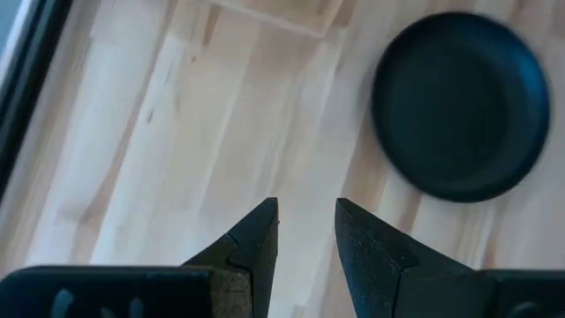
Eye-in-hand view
alignment offset from the gripper axis to the black plate located at <460, 106>: right by 183 mm, up by 6 mm
